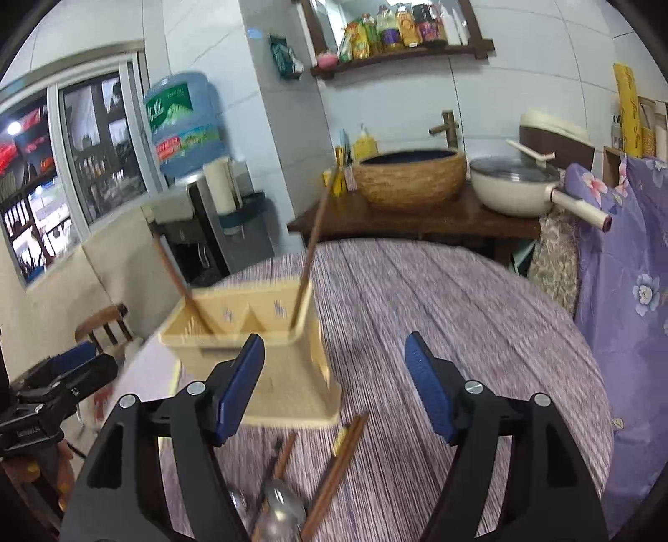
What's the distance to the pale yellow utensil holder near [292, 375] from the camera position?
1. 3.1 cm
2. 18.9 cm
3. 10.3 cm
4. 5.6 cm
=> 2
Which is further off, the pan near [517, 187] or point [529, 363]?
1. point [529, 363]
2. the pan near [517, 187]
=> 2
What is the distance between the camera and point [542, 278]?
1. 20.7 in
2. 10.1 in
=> 1
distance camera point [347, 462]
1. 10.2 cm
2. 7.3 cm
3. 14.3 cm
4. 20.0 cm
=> 4
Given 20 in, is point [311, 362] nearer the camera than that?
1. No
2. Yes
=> 2
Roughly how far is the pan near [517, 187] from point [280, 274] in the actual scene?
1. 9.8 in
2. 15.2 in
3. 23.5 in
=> 3
